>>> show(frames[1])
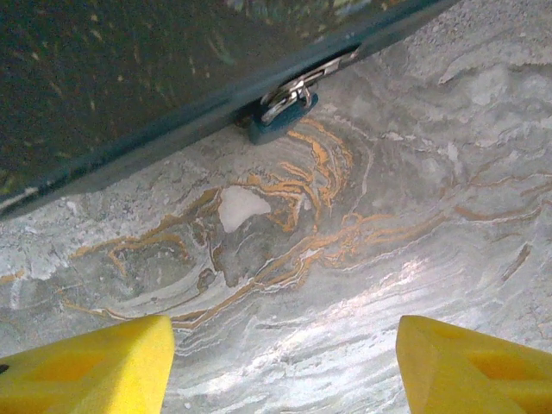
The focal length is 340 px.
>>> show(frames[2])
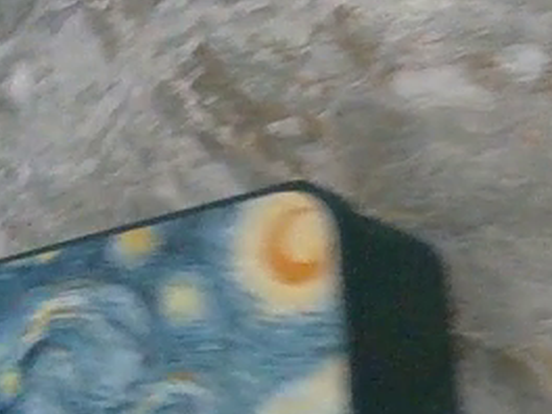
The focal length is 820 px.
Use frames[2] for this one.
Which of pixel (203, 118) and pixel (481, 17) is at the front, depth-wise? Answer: Closer: pixel (481, 17)
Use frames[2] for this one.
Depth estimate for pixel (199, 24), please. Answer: Roughly 35.1 centimetres from the viewpoint.
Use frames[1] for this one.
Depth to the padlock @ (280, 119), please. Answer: The camera is 11.2 centimetres from the padlock @ (280, 119).
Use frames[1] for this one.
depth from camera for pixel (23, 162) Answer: Somewhere near 5.9 centimetres.
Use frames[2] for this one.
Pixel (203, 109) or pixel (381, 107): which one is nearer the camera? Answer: The closer one is pixel (381, 107).
